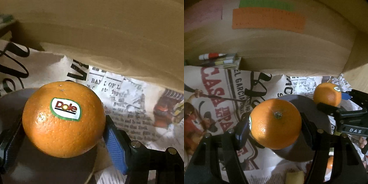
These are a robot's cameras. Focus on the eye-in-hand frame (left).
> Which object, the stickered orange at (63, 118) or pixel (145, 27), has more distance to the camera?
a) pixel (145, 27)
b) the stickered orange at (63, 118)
a
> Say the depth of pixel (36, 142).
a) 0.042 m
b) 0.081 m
b
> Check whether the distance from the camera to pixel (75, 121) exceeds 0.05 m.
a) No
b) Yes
b
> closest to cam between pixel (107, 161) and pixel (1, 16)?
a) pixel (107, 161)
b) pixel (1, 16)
a
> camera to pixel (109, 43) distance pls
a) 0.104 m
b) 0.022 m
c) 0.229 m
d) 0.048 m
c
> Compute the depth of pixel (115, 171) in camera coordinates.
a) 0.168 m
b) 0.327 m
a
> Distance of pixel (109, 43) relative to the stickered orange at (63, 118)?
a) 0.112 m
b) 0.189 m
b
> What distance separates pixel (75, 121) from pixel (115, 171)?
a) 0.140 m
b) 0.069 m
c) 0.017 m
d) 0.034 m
a
